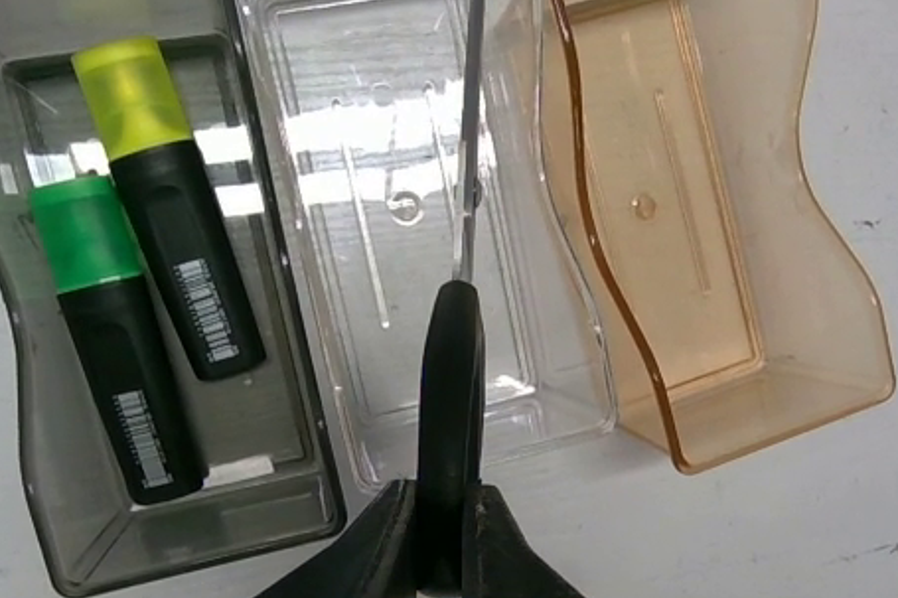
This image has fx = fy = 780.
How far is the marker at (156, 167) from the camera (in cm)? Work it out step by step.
Physical size ≈ 10.4 cm
Edge pixels: (113, 44), (231, 375)
Size in the image = √((231 - 113)² + (375 - 44)²) = 351 px
Depth = focal length · physical size / size in the image = 780 · 10.4 / 351 = 23.1 cm
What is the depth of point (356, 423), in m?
0.280
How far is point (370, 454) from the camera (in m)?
0.283
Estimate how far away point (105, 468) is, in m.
0.257
